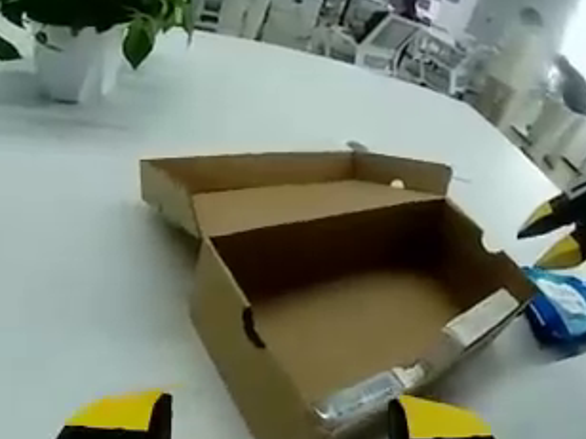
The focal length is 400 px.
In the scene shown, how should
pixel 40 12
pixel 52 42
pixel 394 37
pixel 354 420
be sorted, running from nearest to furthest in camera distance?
pixel 354 420 → pixel 40 12 → pixel 52 42 → pixel 394 37

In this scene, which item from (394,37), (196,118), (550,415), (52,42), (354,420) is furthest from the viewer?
(394,37)

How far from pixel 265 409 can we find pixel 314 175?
0.320 meters

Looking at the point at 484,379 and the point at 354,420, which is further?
the point at 484,379

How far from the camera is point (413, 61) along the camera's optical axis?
126.76 inches

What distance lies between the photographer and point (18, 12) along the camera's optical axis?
0.379 meters

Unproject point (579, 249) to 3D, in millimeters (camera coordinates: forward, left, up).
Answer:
(299, -263, -29)

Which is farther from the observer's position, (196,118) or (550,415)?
(196,118)

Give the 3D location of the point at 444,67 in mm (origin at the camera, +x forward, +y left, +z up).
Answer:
(2980, -1259, 1248)

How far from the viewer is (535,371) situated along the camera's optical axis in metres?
0.378

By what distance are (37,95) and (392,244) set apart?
1.831 ft

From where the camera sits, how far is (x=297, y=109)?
2.397ft

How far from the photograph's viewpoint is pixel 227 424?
25.4cm

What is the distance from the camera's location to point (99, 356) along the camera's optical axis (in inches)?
10.30

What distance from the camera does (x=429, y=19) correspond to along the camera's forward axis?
310.2cm

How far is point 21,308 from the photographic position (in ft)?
0.862

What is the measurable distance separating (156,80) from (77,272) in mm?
463

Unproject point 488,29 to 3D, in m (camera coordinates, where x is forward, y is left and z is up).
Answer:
(4.625, -2.724, 2.607)

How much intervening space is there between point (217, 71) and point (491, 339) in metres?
0.692

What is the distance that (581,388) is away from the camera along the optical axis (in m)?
0.372

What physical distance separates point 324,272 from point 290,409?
17.5 centimetres

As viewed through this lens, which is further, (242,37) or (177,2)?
(242,37)

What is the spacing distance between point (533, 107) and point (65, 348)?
4574 mm
